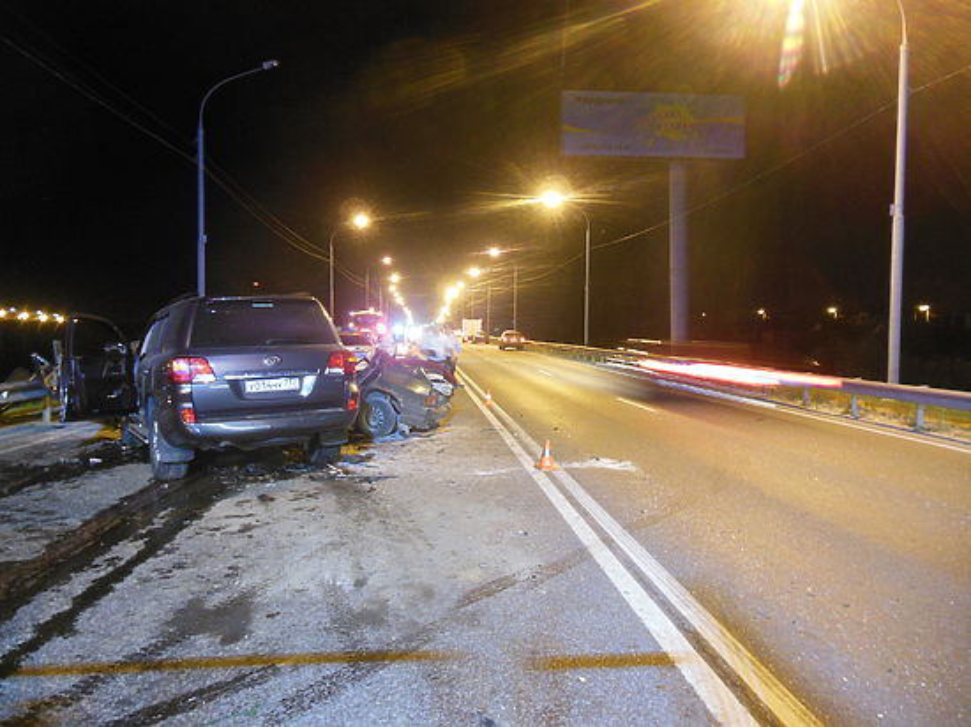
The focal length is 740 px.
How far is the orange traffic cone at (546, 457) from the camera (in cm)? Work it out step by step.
Edge pixels: (549, 441), (538, 469)
True size: about 36.0 cm
Size in pixels = sqrt((549 - 538)^2 + (469 - 441)^2) = 30 px
Distance = focal length * true size / size in pixels = 740 * 36.0 / 30 = 888.0 cm
